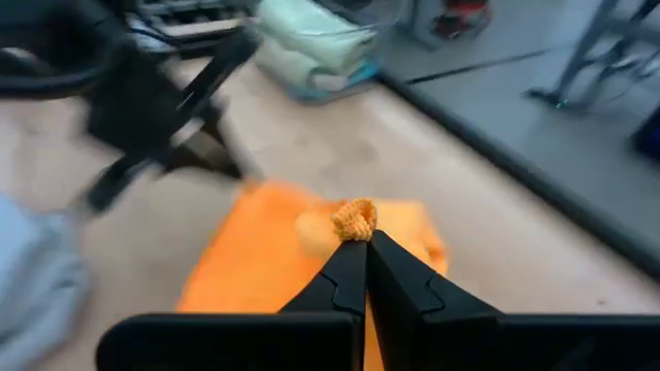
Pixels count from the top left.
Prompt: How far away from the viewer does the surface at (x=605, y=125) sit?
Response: 211 centimeters, roughly.

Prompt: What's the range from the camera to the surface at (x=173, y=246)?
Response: Roughly 30 centimeters.

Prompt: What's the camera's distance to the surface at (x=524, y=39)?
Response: That's 314 centimeters.

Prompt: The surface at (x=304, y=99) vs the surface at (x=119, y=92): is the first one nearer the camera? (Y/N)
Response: N

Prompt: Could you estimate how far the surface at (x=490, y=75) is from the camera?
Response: 256 centimeters from the camera.

